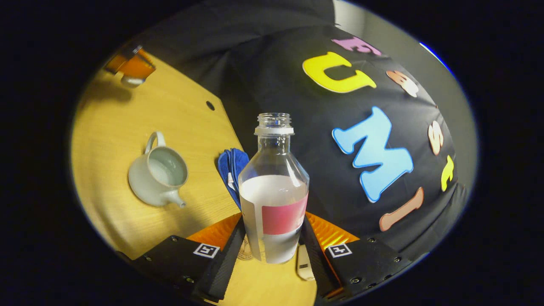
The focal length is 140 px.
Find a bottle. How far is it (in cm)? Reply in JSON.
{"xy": [273, 177], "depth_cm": 8.3}
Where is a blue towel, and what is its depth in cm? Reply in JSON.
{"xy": [233, 160], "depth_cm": 30.1}
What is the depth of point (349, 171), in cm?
35.8
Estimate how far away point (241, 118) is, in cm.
47.4
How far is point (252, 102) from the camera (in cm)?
46.5
